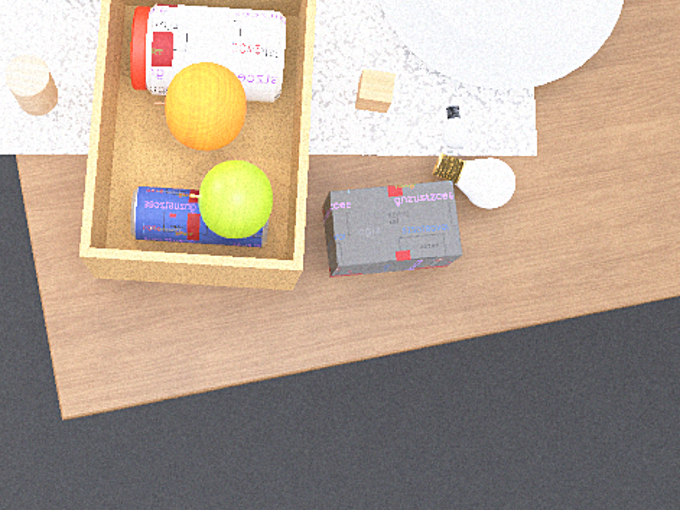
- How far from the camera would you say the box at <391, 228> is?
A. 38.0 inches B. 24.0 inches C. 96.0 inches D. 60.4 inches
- A
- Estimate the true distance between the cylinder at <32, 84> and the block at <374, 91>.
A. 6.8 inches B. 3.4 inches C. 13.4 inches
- C
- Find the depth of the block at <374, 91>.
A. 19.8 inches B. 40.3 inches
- B
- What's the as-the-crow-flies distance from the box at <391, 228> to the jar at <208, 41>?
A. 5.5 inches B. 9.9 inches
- B
